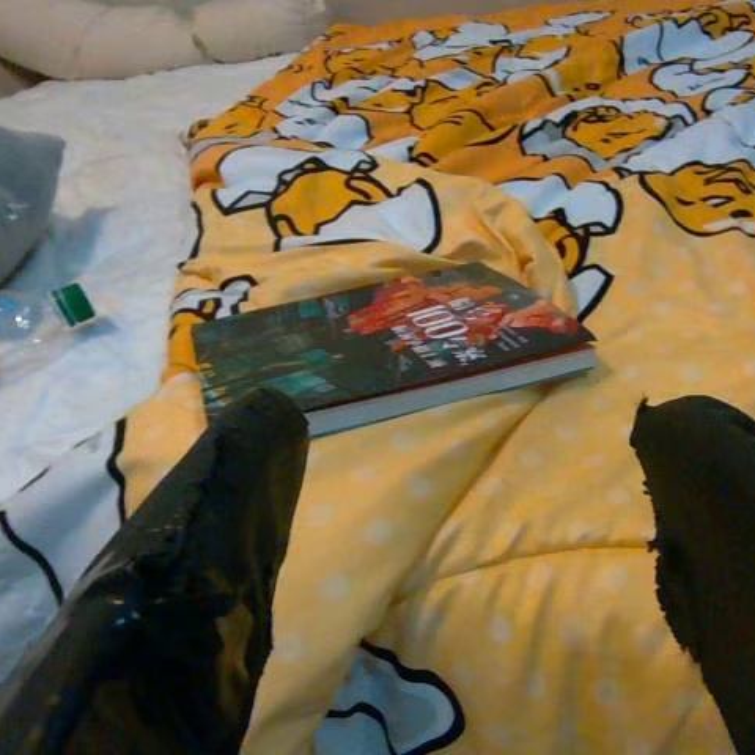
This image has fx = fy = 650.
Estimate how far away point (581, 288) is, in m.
0.420
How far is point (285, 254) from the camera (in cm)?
47.9
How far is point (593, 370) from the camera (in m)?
0.349
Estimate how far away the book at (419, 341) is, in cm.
35.0
